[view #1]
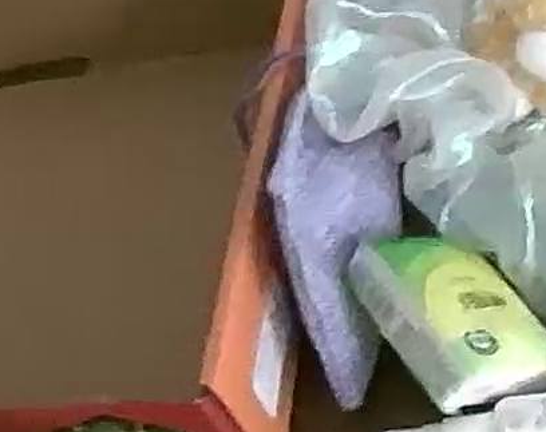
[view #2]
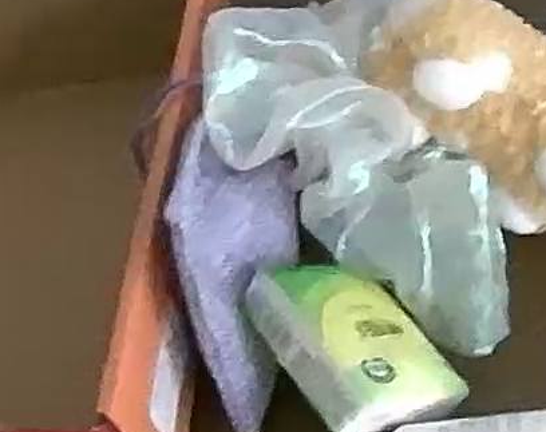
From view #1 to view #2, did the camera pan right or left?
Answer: right
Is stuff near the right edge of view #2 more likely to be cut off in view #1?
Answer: yes
